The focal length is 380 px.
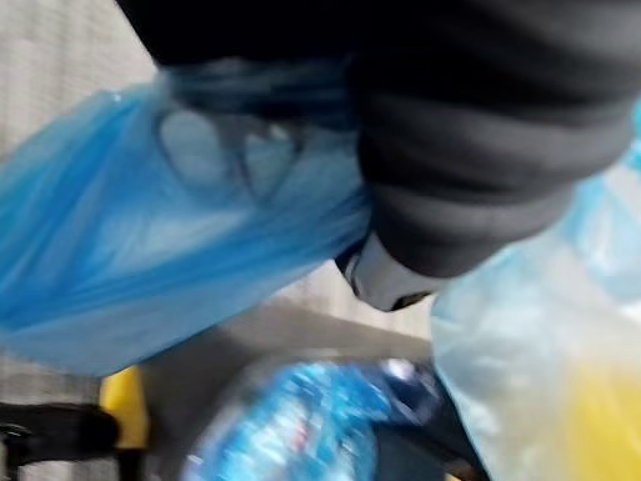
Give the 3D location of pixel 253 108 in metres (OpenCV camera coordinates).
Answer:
(-0.013, -0.026, 0.078)

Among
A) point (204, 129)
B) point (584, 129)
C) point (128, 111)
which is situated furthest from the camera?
point (128, 111)

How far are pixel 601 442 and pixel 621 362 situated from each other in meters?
0.03

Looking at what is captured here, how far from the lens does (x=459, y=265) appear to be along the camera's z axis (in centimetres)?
7.1

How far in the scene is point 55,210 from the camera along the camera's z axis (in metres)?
0.12

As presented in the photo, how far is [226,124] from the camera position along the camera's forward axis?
0.266 feet

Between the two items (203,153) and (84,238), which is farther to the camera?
(84,238)

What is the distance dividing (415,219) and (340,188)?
2.4cm

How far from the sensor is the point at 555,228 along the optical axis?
0.11 metres

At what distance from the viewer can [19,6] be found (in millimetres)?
480

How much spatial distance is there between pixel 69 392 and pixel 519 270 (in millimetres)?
557

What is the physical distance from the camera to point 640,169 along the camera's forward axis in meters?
0.10

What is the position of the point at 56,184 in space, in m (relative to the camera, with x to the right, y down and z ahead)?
(-0.084, -0.018, 0.123)

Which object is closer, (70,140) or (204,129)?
(204,129)

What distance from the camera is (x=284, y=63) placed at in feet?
0.23

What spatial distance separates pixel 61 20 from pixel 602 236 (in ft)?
2.07

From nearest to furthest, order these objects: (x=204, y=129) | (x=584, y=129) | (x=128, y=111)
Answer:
(x=584, y=129)
(x=204, y=129)
(x=128, y=111)

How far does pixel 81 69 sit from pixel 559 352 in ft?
2.00

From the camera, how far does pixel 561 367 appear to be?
104mm

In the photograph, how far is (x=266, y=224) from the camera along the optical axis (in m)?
0.09

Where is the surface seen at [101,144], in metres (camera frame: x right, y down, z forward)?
(-0.067, -0.029, 0.119)

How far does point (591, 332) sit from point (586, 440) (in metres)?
0.03
